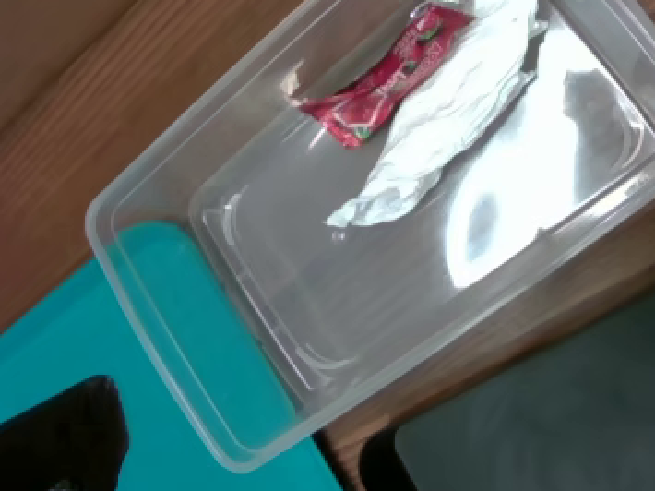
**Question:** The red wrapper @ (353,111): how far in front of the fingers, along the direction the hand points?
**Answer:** 0.306 m.

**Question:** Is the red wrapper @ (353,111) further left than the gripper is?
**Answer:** Yes.

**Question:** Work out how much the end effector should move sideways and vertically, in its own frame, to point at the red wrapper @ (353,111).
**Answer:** 0.038 m left; 0.044 m down.

